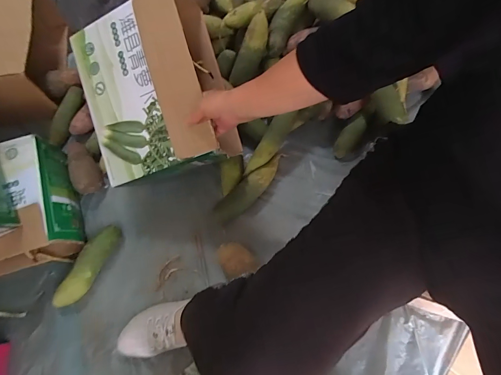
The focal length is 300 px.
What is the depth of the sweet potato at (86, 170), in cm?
75.4
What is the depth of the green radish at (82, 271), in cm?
67.9
